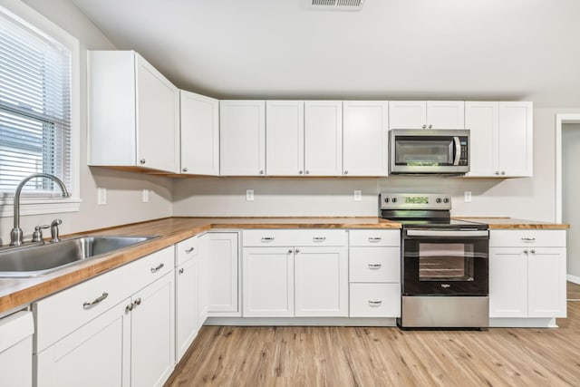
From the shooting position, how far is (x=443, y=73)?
243 centimetres

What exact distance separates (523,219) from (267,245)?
9.13 ft

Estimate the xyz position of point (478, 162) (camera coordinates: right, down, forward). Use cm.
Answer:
(187, -31, 283)

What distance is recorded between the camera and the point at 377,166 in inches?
111

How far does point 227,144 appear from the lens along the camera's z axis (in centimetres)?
283

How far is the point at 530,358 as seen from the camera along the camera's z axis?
206 centimetres

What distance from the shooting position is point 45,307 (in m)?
0.83

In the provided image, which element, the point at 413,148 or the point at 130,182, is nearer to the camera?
the point at 130,182

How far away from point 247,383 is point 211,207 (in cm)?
183

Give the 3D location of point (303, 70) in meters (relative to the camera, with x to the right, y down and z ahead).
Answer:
(0.11, -1.03, 2.38)

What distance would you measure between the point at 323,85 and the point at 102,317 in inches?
94.6

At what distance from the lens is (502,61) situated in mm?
2236

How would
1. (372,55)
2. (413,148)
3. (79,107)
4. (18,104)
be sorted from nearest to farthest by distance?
(18,104), (79,107), (372,55), (413,148)

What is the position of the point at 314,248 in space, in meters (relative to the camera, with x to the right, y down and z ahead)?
(0.22, 0.48, 2.49)

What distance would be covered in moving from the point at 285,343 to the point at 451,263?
156 centimetres

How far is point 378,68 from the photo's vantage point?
2.35m

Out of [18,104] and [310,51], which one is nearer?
[18,104]

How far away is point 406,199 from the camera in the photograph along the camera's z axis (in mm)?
3045

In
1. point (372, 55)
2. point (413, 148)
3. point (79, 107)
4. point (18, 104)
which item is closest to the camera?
point (18, 104)

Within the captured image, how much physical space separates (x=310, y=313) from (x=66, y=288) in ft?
6.35

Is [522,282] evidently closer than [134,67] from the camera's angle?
No

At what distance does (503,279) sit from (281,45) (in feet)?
8.82

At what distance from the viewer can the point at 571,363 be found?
2.00 m
